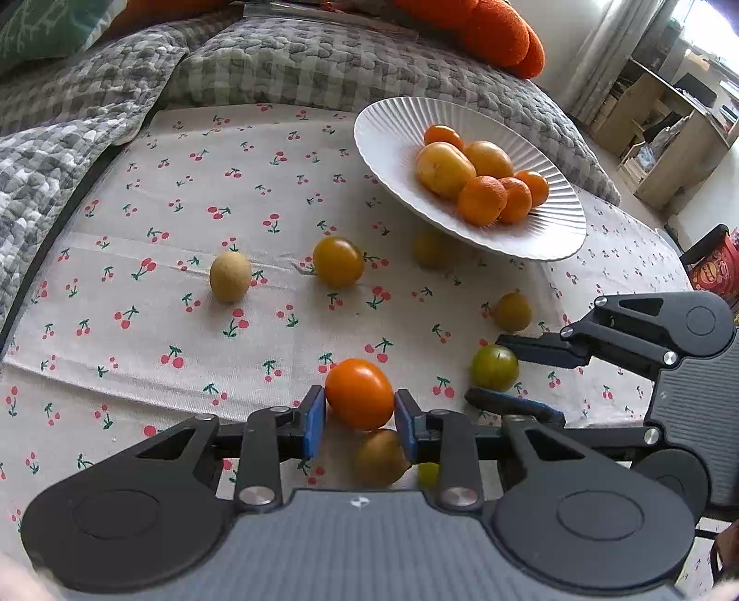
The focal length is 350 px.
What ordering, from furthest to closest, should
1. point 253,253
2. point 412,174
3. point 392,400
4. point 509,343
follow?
1. point 412,174
2. point 253,253
3. point 509,343
4. point 392,400

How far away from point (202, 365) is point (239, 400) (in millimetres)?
28

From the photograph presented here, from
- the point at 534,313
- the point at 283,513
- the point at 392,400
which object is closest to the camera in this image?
the point at 283,513

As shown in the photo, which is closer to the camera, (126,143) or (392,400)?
(392,400)

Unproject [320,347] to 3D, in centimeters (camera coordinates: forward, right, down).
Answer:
(18.7, -2.1, 1.7)

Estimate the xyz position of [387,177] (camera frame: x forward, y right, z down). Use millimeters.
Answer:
(220, 20, -94)

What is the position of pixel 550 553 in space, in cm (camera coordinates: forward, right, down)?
(4.0, 3.1, 3.8)

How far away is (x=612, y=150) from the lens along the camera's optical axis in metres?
1.662

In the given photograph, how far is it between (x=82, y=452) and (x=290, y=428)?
0.128 m

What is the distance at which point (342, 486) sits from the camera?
0.498 ft

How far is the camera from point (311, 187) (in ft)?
0.818

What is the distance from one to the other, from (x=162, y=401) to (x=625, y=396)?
0.329 metres

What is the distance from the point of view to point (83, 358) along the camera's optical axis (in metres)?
0.149

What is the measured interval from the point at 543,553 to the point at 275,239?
0.216 meters

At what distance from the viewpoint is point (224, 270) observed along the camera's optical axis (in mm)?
176

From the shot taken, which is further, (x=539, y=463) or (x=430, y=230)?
(x=430, y=230)

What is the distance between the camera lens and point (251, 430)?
9.0cm

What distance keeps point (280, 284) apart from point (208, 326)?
5.0cm

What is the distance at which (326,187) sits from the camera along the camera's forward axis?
9.91 inches

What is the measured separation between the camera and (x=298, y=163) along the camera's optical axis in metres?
0.262

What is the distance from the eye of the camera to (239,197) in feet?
0.758

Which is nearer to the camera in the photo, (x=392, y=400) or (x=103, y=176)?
(x=392, y=400)

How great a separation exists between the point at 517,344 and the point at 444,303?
58 mm
